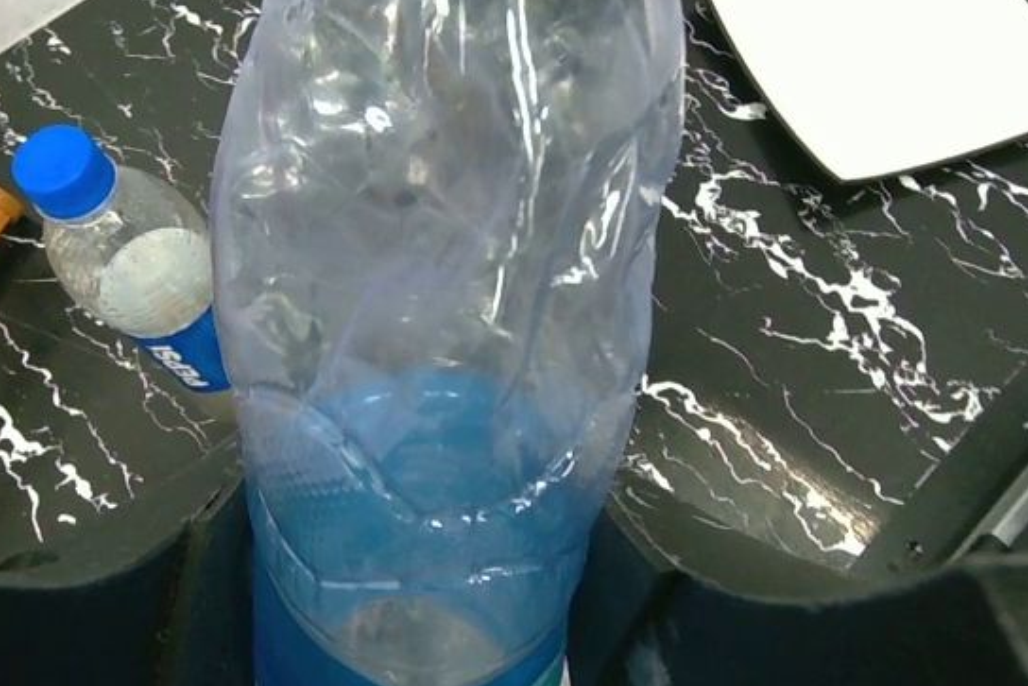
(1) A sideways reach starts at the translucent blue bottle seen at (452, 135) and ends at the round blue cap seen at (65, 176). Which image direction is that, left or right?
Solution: left
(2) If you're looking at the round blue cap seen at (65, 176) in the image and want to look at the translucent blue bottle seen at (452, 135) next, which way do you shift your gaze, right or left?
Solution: right
